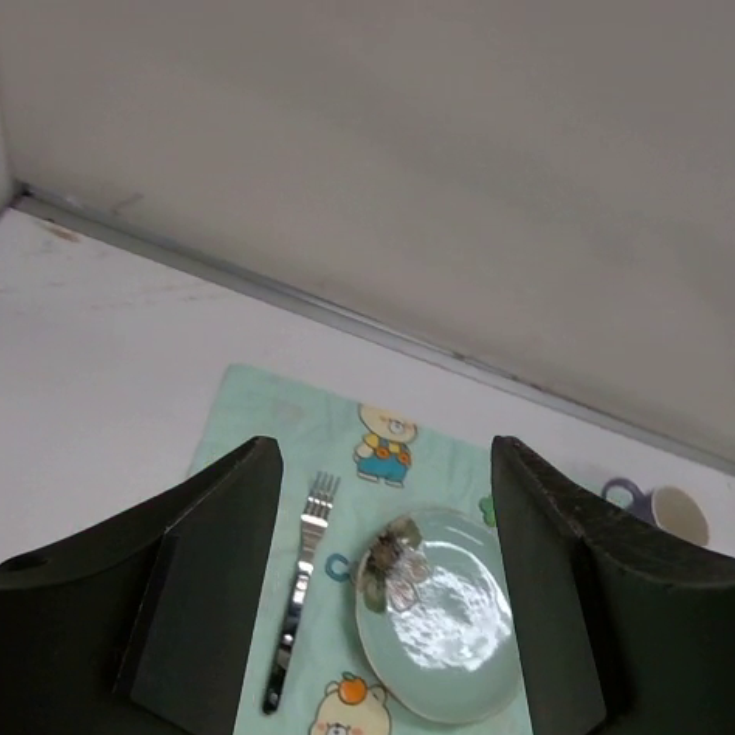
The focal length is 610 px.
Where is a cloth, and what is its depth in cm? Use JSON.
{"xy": [334, 698], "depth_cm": 51.6}
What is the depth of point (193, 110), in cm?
54.8
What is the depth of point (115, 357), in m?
0.591
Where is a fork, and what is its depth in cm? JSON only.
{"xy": [317, 510], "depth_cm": 59.6}
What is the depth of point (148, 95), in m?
0.540
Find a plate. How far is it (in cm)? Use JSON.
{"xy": [434, 613], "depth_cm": 59.0}
